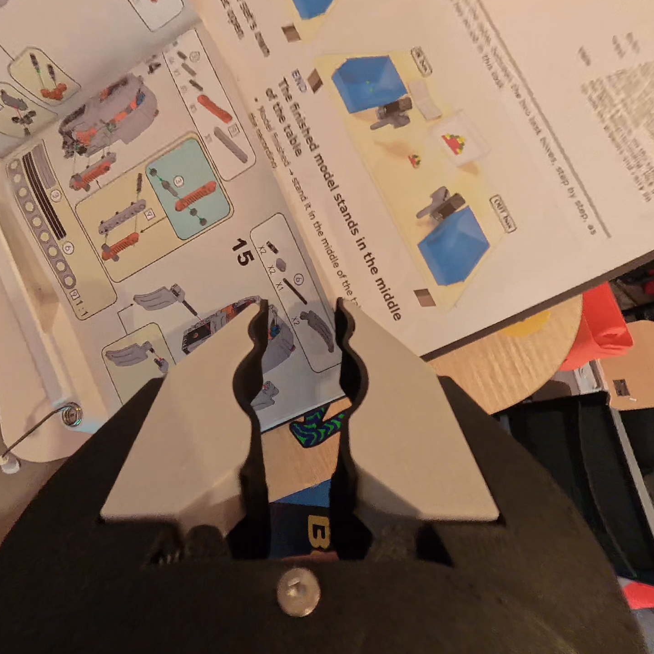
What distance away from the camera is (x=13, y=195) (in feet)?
0.567

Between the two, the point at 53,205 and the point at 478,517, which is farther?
the point at 53,205

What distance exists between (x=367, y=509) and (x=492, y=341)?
0.110m

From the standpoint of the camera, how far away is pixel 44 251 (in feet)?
0.560

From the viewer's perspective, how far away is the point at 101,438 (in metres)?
0.072

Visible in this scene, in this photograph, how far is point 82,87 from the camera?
0.551ft

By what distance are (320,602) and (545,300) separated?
144mm

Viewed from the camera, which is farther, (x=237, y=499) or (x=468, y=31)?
(x=468, y=31)

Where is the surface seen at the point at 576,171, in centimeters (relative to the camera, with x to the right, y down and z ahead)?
(10.1, -6.3, 16.0)

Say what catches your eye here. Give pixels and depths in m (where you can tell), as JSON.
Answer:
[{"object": "wire page clip", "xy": [32, 427]}, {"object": "open booklet", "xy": [131, 195], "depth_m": 0.169}, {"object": "instruction sheet", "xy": [503, 68], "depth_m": 0.163}]

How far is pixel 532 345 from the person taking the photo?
0.515 ft

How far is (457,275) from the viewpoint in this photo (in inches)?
6.13

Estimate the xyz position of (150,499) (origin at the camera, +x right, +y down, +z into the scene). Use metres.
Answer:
(-0.031, 0.031, 0.062)

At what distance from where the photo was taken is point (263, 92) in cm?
16.8

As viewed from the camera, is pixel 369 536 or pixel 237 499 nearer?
pixel 237 499

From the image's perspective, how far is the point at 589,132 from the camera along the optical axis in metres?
0.164

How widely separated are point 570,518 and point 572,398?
114.3 centimetres

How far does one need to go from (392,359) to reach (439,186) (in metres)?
0.093
